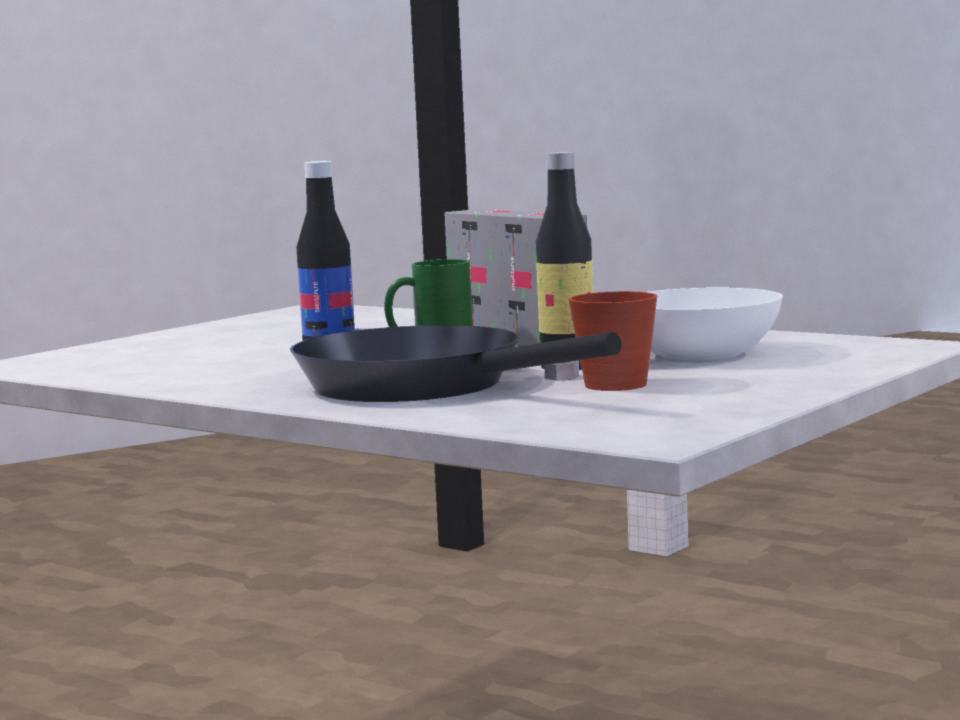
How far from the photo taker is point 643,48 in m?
5.508

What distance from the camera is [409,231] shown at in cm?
516.5

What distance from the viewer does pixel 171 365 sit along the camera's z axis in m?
1.880

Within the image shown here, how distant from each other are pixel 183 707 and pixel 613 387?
1.379 m

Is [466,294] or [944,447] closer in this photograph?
[466,294]

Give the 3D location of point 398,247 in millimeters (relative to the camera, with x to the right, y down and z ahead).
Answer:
(-262, -361, 5153)

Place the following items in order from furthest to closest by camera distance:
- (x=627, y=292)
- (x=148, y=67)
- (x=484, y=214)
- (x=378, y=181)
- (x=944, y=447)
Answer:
(x=378, y=181)
(x=148, y=67)
(x=944, y=447)
(x=484, y=214)
(x=627, y=292)

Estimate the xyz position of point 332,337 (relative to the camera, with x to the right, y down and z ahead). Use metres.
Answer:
(-0.161, -0.025, 1.754)

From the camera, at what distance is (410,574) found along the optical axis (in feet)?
11.073

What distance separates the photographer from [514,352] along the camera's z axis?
155.1 cm

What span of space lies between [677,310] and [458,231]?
393 millimetres

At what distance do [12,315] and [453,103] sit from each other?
1813mm

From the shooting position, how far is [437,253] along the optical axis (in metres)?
3.438

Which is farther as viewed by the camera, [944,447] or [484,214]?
[944,447]

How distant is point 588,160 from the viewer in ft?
17.901

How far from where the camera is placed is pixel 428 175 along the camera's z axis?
11.219ft

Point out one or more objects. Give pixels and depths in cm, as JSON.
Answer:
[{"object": "bowl", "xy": [711, 325], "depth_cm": 167.9}, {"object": "pan", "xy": [429, 371], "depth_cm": 156.9}]

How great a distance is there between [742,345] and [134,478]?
2.952m
